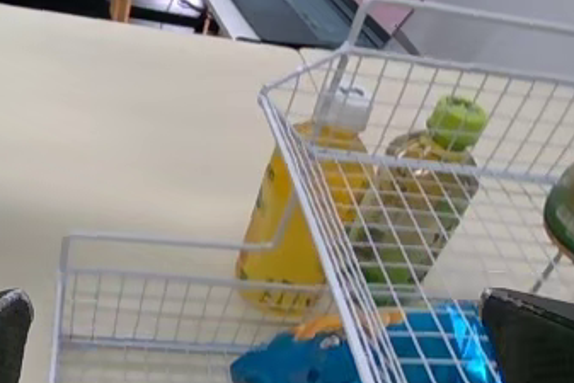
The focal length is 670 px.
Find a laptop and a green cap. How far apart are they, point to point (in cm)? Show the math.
Laptop: at (295, 7), depth ≈ 118.2 cm
Green cap: at (457, 121), depth ≈ 37.2 cm
Gap in the image plane ≈ 35.7 cm
Depth gap = 118.2 - 37.2 = 81.0 cm
Distance = √(gap in the image plane² + depth gap²) = √(35.7² + 81.0²) = 88.5 cm
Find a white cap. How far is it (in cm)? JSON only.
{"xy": [348, 109], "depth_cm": 35.0}
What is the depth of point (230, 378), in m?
0.384
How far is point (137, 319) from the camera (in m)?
0.407
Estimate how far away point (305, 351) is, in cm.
30.2
